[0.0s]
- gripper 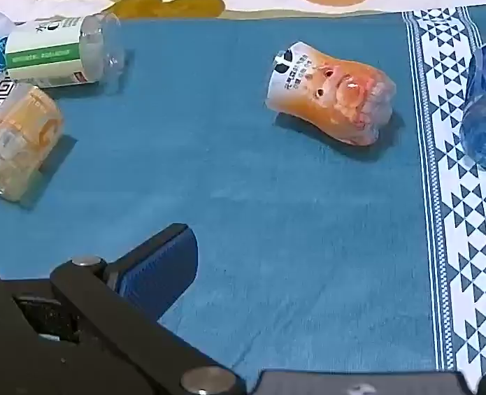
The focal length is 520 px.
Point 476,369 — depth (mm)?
283
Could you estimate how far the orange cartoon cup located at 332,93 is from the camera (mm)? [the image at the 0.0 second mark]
358
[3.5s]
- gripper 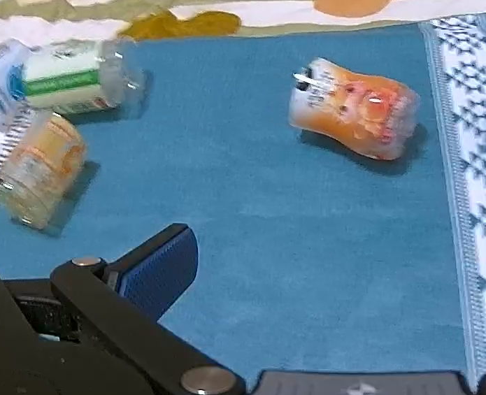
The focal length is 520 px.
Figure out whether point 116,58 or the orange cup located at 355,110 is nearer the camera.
orange cup located at 355,110
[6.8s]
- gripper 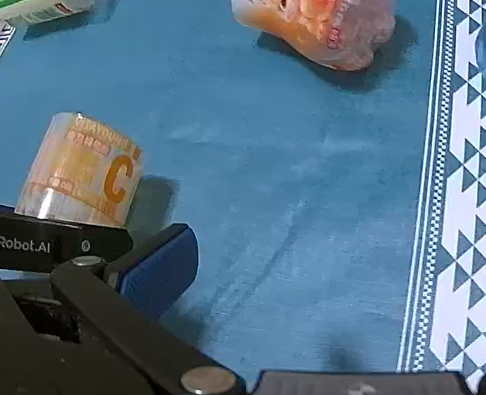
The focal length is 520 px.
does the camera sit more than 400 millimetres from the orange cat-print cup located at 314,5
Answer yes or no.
No
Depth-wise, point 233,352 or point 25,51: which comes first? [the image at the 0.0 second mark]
point 233,352
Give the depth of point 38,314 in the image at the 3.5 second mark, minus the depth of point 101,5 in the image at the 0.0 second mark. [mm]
-799
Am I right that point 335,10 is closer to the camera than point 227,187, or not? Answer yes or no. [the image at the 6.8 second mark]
Yes
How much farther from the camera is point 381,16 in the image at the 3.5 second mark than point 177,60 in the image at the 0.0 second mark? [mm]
288
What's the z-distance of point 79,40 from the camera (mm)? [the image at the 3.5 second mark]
906
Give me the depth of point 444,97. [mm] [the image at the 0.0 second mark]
408
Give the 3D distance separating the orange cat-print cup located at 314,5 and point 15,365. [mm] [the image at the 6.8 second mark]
231
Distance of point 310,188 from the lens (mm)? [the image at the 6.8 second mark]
270
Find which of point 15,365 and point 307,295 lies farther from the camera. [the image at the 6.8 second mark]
point 307,295
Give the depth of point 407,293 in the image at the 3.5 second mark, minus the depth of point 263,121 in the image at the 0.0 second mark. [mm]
-96
